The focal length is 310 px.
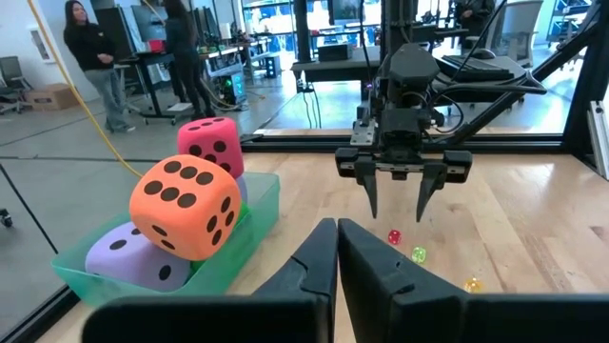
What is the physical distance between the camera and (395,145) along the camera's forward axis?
1.407 ft

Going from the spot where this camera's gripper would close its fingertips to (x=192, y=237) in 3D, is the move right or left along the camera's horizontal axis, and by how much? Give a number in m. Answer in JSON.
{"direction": "left", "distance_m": 0.113}

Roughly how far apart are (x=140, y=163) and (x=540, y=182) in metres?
3.154

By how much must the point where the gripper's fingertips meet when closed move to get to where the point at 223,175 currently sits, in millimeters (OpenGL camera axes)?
(-94, 18, -198)

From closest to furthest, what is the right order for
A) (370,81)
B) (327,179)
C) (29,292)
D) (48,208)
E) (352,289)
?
(352,289) < (327,179) < (370,81) < (29,292) < (48,208)

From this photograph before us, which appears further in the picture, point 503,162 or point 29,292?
point 29,292

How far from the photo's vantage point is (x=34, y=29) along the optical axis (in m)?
4.870

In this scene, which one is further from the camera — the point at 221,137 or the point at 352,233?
the point at 221,137

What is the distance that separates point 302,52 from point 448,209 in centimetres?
84.8

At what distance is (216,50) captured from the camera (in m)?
4.186

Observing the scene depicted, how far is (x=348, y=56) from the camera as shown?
1.091 m

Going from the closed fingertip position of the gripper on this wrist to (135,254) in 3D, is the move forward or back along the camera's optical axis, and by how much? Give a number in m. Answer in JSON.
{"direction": "forward", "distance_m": 0.215}

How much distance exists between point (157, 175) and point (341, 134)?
1.866ft

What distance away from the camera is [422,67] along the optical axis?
406 mm

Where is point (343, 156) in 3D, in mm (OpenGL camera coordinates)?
(51, 26, -439)

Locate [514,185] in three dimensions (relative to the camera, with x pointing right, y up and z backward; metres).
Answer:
(0.364, -0.018, -0.535)

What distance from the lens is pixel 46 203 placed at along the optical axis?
7.686 feet

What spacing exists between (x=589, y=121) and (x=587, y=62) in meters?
0.109

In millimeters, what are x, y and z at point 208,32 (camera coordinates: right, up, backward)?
(-1326, 1920, -4143)

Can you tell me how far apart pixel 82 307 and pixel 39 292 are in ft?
5.335

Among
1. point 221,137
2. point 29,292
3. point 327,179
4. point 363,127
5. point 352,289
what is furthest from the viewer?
point 29,292

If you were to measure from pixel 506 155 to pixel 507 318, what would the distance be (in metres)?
0.729

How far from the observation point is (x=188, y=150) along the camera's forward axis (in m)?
0.410

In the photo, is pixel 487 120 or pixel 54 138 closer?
pixel 487 120

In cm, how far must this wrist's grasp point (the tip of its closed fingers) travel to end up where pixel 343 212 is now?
40.0

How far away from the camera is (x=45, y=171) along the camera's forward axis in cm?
295.3

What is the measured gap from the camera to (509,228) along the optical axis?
43.4 cm
